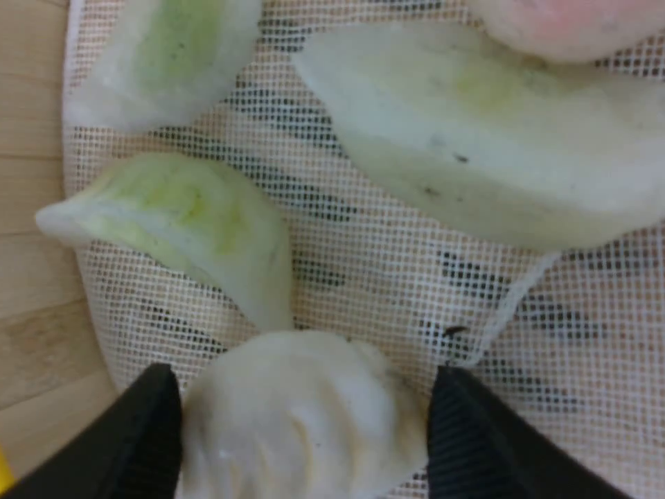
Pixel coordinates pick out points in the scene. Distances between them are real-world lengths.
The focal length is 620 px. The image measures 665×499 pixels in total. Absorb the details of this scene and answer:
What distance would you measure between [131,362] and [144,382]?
43mm

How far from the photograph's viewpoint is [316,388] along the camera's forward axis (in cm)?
10.9

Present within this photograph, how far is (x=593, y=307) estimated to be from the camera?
0.344 feet

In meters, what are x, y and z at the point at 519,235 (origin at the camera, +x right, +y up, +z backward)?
(0.030, 0.002, -0.102)

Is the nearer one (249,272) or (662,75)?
(662,75)

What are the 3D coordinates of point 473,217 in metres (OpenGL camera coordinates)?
(0.023, 0.005, -0.104)

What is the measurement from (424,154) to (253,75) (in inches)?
1.72

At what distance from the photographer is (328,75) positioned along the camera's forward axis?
0.340 ft

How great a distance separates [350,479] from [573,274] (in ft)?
0.166

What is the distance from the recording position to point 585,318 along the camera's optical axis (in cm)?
10.6

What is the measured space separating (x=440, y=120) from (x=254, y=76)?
45 mm

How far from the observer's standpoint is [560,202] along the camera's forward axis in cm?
9.4

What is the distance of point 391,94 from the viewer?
98 mm

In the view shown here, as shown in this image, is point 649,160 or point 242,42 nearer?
point 649,160

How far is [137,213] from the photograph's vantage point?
11.0cm

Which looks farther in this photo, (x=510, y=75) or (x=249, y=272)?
(x=249, y=272)

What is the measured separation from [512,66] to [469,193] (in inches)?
0.77

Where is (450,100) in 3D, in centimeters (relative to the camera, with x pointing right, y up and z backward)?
(1.7, 2.2, -9.4)

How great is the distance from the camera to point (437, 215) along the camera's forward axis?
10.8 cm

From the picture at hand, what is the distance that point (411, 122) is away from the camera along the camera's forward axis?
9.8 cm
